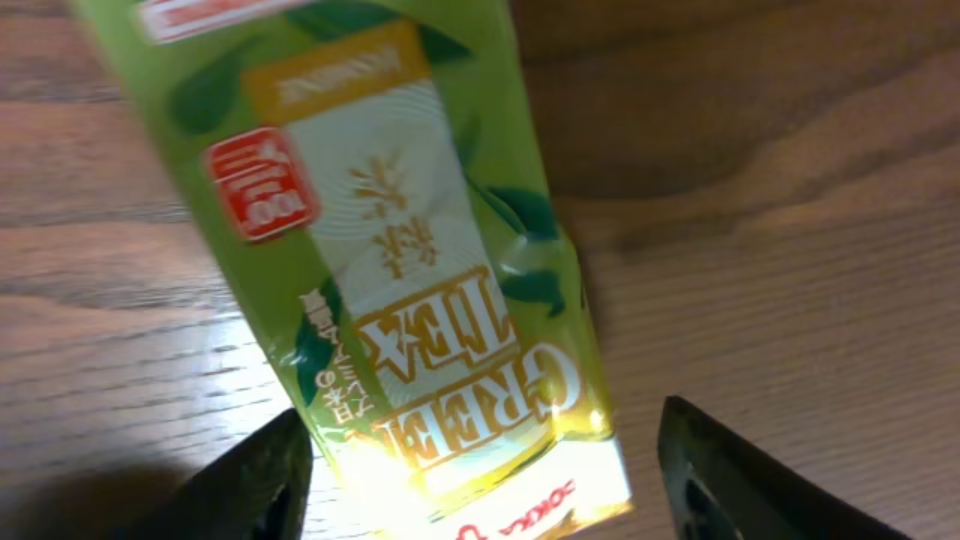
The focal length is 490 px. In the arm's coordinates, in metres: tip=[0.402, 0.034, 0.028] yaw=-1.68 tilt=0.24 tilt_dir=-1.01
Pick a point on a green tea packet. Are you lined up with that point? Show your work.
Green tea packet: pixel (335, 113)
Spot straight below the gripper: (470, 430)
Error right in the picture ~ -0.023 m
Error up in the picture ~ 0.062 m
Picture right, in the arm's axes = (cos(yaw), sin(yaw)) = (cos(-1.68), sin(-1.68)) = (-0.109, -0.994)
Picture up, in the arm's axes = (-sin(yaw), cos(yaw)) = (0.994, -0.109)
Move = error right * picture right + error up * picture up = -0.023 * (-0.109, -0.994) + 0.062 * (0.994, -0.109) = (0.064, 0.016) m
Target = tip + move = (0.402, 0.034) + (0.064, 0.016) = (0.466, 0.050) m
Length of the move = sqrt(0.064**2 + 0.016**2) = 0.066 m
Lined up (within 0.02 m)? 0.066 >= 0.02, so no
